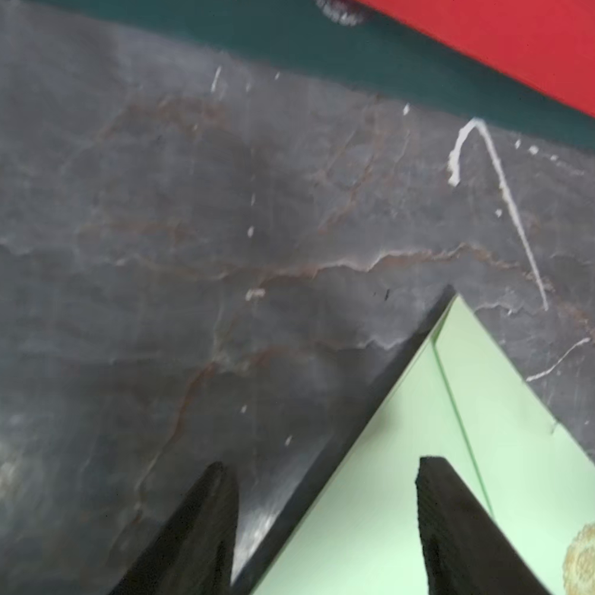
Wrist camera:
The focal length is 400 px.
Check whether the green envelope at <345, 580> sits less than 68 millimeters away from the jaw tips.
Yes.
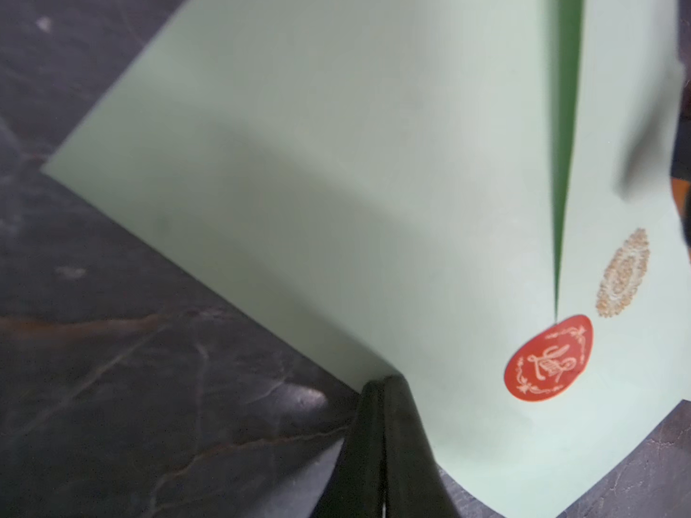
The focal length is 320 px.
Check whether the green envelope sits less than 40 millimeters away from the jaw tips.
No.
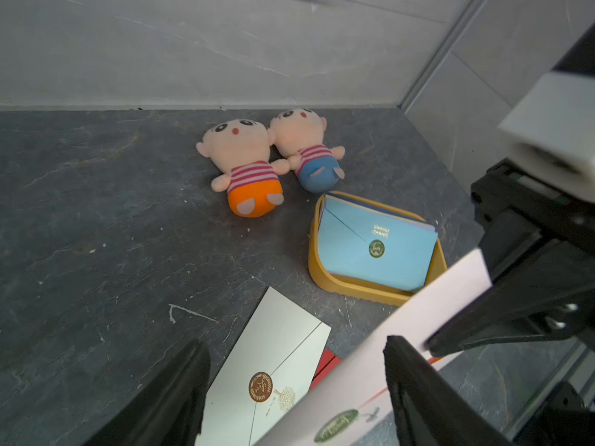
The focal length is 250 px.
Check whether the brown round seal sits less than 400 millimeters away from the jaw tips.
Yes.
